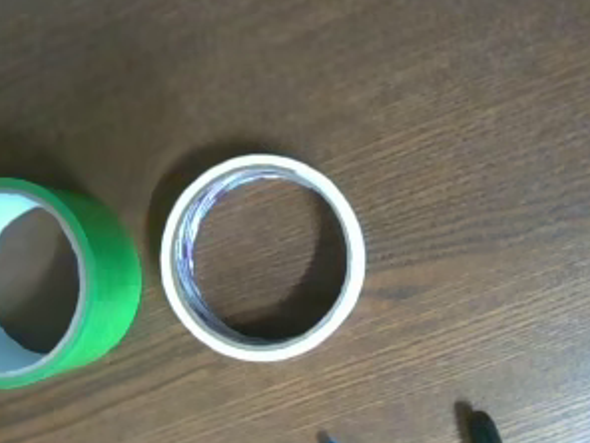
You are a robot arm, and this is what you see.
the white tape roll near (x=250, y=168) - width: 91 mm.
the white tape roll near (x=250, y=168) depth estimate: 289 mm.
